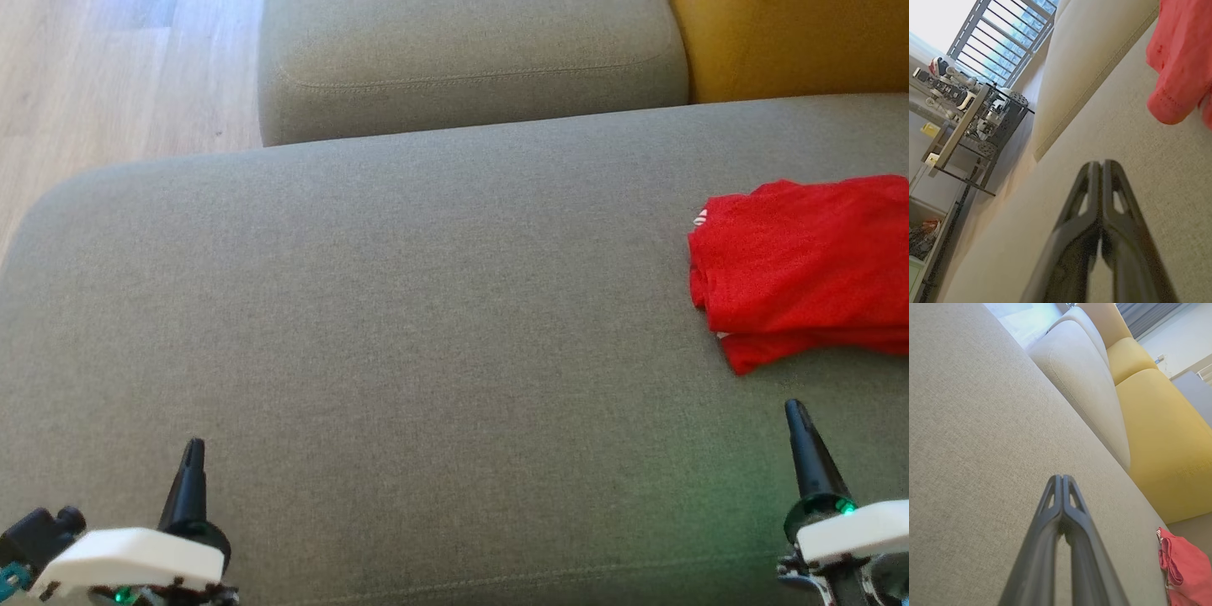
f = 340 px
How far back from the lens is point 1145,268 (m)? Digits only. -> 0.07
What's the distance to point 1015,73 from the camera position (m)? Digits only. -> 4.40
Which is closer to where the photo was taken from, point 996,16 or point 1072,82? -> point 1072,82
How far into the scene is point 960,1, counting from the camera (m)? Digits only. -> 4.01
